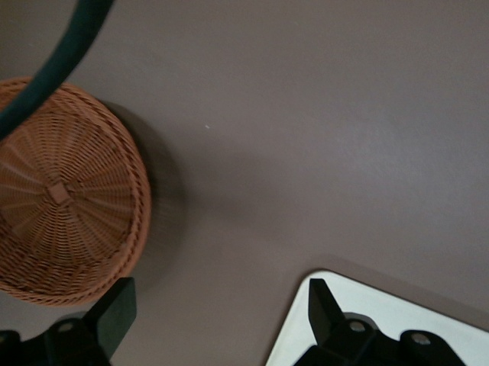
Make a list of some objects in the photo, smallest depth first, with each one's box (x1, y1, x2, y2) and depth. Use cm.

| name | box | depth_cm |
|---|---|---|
| white board | [266, 271, 489, 366] | 38.6 |
| brown wicker basket | [0, 84, 151, 306] | 40.3 |

